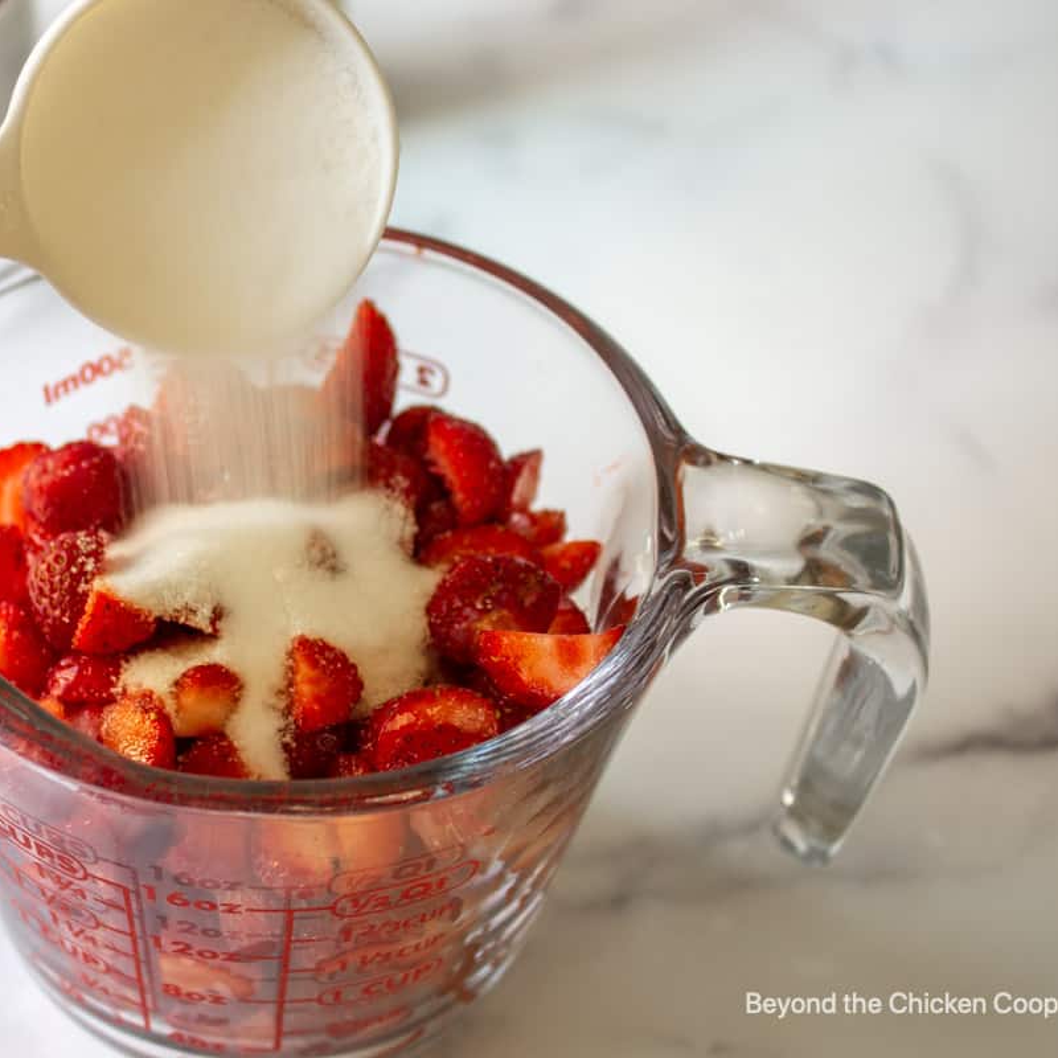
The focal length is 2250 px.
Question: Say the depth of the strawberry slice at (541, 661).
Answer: 342 millimeters or so.

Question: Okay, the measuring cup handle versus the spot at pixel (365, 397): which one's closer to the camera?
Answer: That would be the measuring cup handle.

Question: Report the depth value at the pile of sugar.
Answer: Maybe 360 millimeters.

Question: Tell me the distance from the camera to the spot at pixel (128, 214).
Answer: Around 338 millimeters.

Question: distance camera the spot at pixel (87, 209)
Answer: That's 336 millimeters.

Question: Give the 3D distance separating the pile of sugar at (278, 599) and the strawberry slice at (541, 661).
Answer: Best guess: 45 millimeters.

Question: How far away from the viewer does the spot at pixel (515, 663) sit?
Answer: About 344 millimeters.

